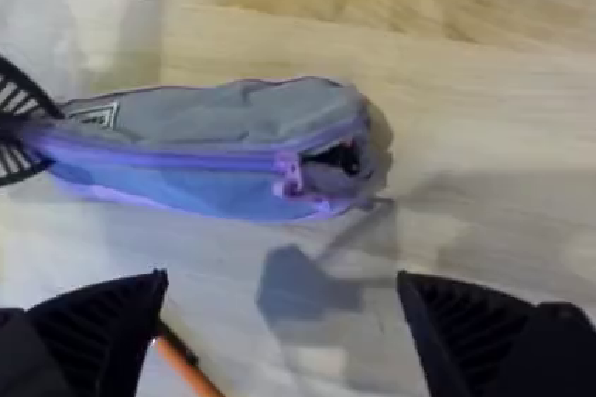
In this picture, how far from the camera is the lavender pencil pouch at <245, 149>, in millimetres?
253
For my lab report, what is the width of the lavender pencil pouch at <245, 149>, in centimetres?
7.2
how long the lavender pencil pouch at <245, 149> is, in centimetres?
17.4
